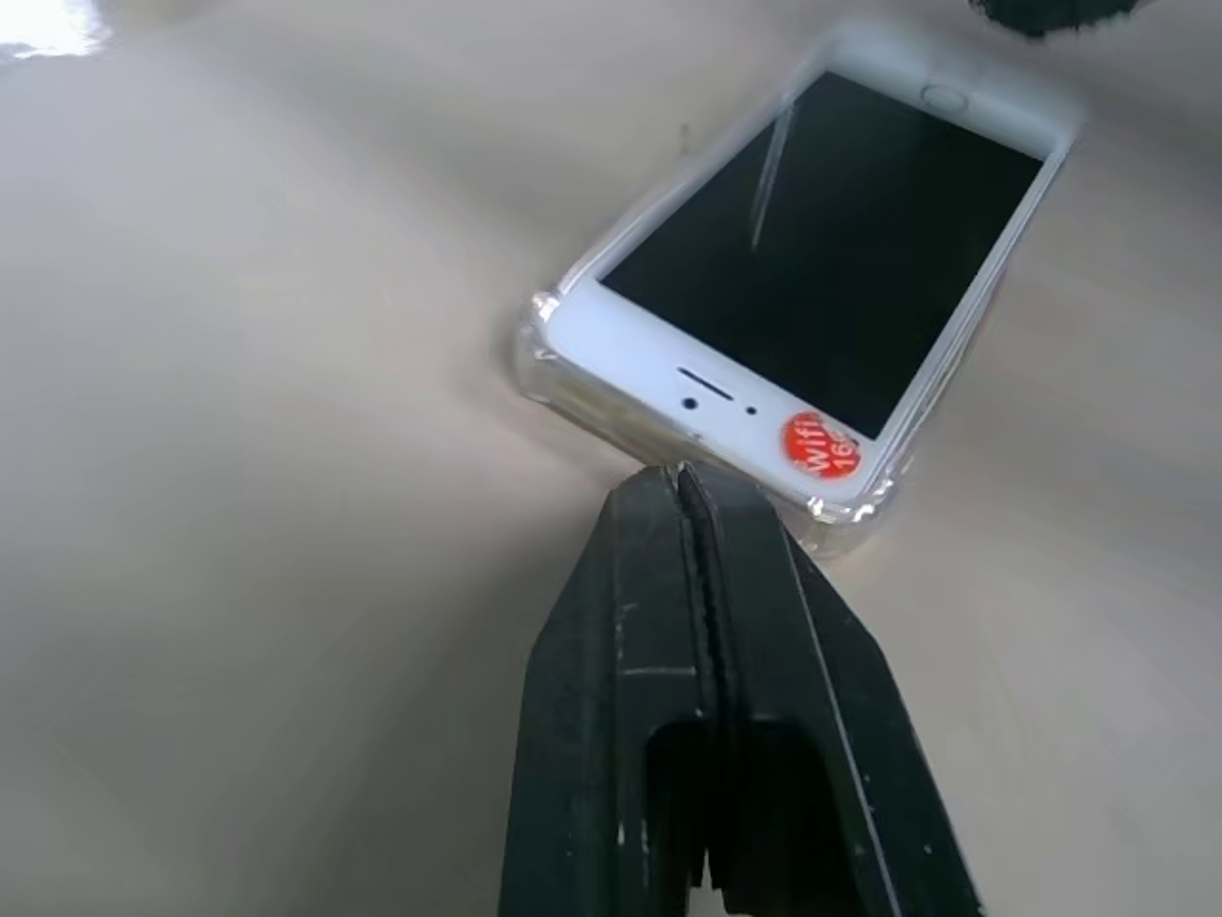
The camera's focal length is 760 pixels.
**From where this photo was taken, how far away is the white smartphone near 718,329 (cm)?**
The white smartphone near 718,329 lies at roughly 11.8cm from the camera.

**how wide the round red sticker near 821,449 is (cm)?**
The true width of the round red sticker near 821,449 is 1.1cm.

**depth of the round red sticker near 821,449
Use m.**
The depth of the round red sticker near 821,449 is 0.107m.

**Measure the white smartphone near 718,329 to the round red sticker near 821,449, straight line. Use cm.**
distance from the white smartphone near 718,329 to the round red sticker near 821,449 is roughly 2.6cm

